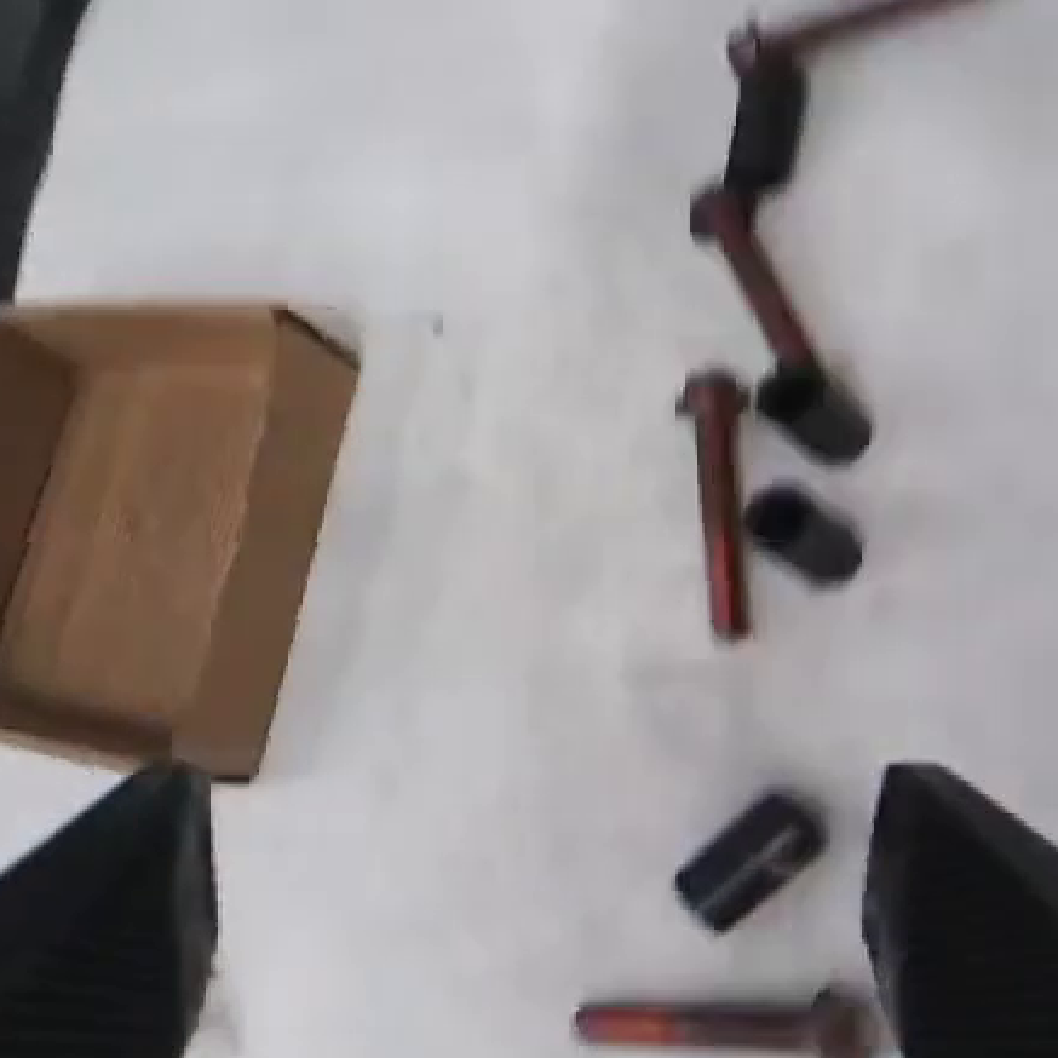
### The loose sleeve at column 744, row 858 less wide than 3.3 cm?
yes

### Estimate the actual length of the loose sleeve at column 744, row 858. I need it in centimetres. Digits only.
3.8

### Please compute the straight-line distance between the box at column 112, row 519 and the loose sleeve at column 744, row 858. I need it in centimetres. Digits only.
27.4

